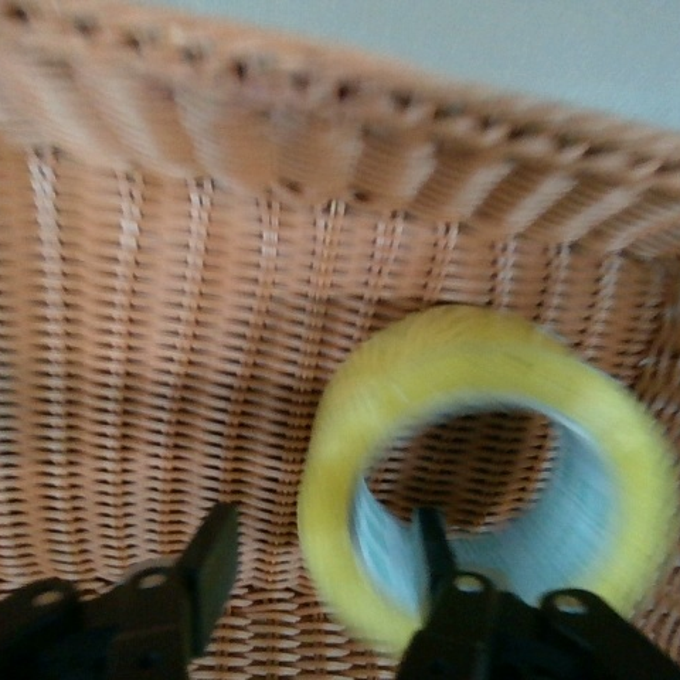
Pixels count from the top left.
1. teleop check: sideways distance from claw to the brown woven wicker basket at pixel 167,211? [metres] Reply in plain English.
The off-center distance of the brown woven wicker basket at pixel 167,211 from the gripper centerline is 0.053 metres left.
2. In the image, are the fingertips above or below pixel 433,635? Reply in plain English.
The fingertips appear above pixel 433,635 in the image.
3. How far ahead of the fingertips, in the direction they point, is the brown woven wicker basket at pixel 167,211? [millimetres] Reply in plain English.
Looking down the gripper's axis, the fingertips are behind the brown woven wicker basket at pixel 167,211 by 26 millimetres.
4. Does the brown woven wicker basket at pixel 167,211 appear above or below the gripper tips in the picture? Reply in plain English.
The brown woven wicker basket at pixel 167,211 appears above the gripper tips in the picture.
